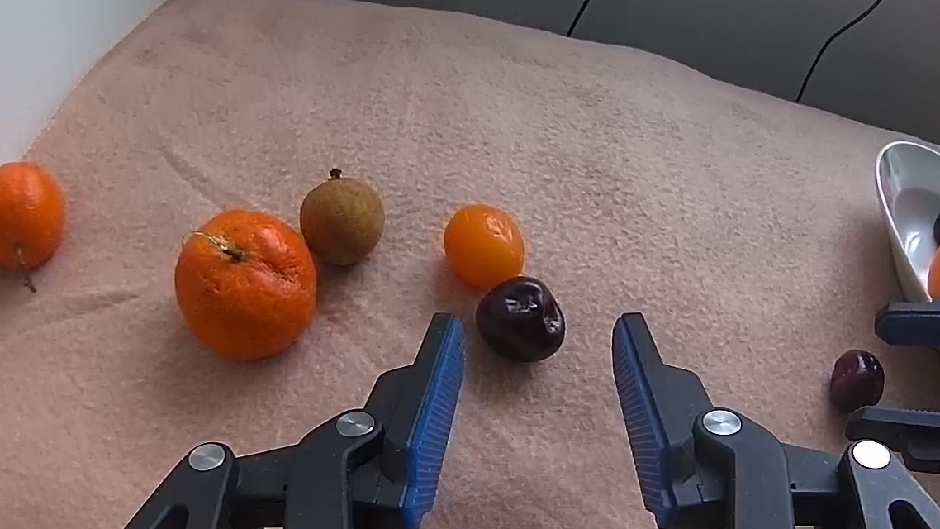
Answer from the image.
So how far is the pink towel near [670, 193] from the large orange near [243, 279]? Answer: The distance is about 6.4 in.
